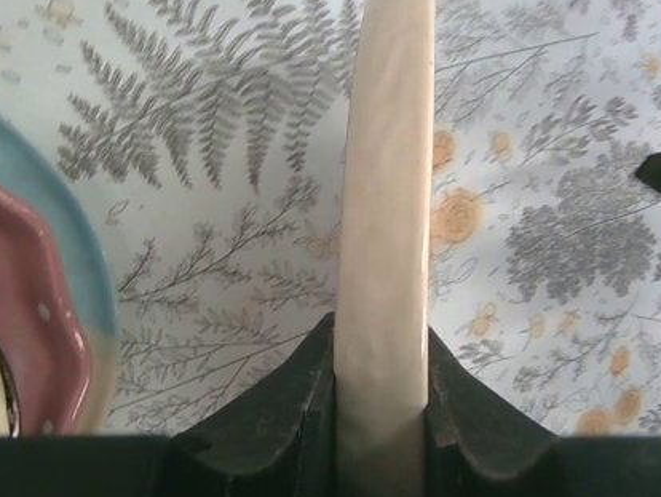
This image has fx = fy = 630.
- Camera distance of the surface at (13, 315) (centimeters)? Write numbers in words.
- twenty-two centimetres
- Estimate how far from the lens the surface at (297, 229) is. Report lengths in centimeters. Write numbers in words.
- thirty centimetres
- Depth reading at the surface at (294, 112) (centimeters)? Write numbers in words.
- twenty-nine centimetres
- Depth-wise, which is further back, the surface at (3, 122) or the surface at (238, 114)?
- the surface at (238, 114)
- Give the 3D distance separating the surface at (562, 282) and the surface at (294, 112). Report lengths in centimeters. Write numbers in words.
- twenty-one centimetres
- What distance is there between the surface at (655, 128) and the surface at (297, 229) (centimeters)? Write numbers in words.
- twenty-eight centimetres
